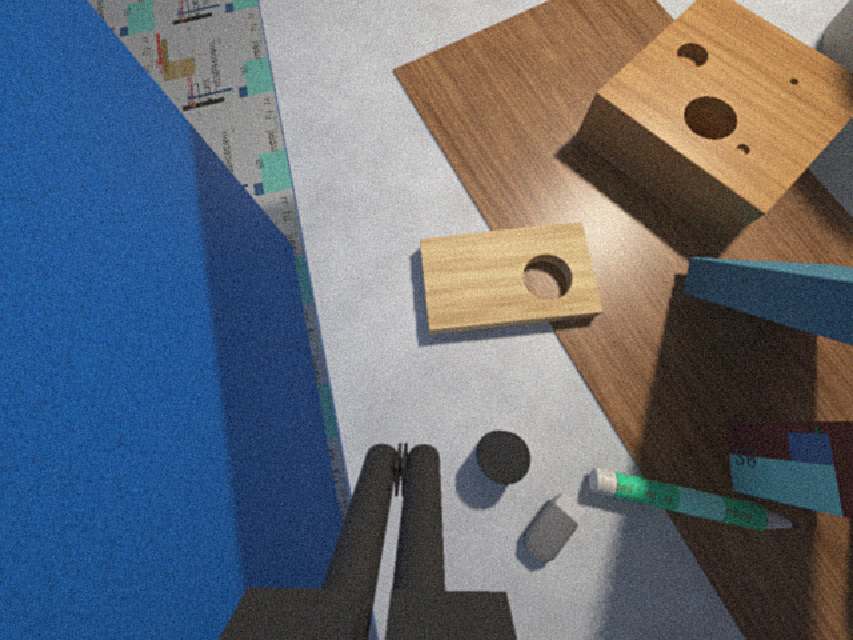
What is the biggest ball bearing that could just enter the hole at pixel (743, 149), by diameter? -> Around 0.4 in.
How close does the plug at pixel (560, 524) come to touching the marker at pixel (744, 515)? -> Around 0.5 in.
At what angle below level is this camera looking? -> Around 75°.
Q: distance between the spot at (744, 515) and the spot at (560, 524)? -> Around 4.3 in.
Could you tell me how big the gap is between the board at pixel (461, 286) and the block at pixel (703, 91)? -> Around 2.5 in.
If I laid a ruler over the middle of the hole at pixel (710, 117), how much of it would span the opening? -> Around 1.4 in.
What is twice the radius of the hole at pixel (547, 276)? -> Around 1.4 in.
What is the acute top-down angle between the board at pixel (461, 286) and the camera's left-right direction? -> Around 6°.
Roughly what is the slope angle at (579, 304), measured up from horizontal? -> Around 0°.
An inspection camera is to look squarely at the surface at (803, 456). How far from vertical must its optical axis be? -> Around 90°.
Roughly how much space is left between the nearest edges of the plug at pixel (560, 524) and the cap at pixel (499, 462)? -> Around 1.0 in.
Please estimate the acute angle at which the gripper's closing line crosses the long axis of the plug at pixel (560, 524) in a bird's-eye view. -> Around 50°.
